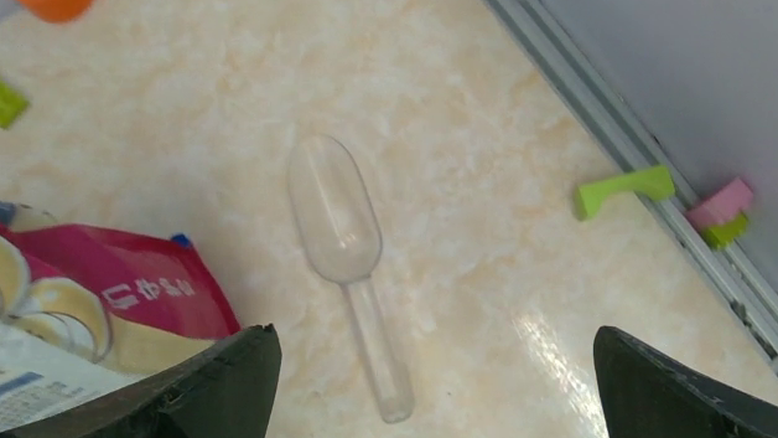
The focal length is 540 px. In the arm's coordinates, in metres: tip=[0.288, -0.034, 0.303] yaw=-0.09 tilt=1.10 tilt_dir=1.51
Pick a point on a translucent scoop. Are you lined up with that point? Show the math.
Translucent scoop: pixel (335, 216)
Spot straight below the gripper: (453, 367)
Error right in the picture ≈ -0.102 m
Error up in the picture ≈ 0.125 m
Picture right, in the arm's axes = (cos(yaw), sin(yaw)) = (cos(-0.09), sin(-0.09)) = (0.996, -0.090)
Picture up, in the arm's axes = (-sin(yaw), cos(yaw)) = (0.090, 0.996)
Move = error right × picture right + error up × picture up = -0.102 × (0.996, -0.090) + 0.125 × (0.090, 0.996) = (-0.090, 0.134) m
New position = tip + move = (0.288, -0.034) + (-0.090, 0.134) = (0.198, 0.100) m
Length of the move = √((-0.090)² + 0.134²) = 0.161 m
Lined up (within 0.02 m)? 0.161 ≥ 0.02, so no
